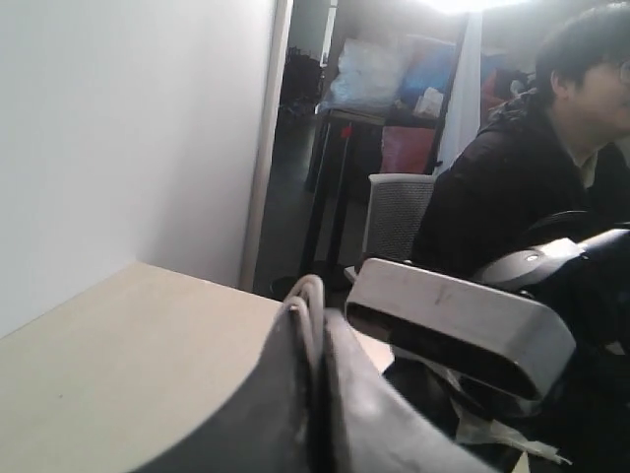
Which one's further back, the spot at column 138, row 236 or the spot at column 414, row 79?
the spot at column 414, row 79

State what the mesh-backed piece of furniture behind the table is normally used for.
It is normally used for sitting on.

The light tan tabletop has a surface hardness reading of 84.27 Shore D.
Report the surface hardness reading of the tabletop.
84.27 Shore D

Out of the spot at column 109, row 405 and the person @ column 532, row 188, which is closer in?
the spot at column 109, row 405

What is the distance between the camera and the spot at column 294, row 308 (mm)?
about 114 mm

How far into the scene is the spot at column 161, row 80, counting from the camera (mm)?
about 851 mm

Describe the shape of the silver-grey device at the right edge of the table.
It is a long box shape with rounded corners and edges.

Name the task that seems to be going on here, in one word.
Teleoperation

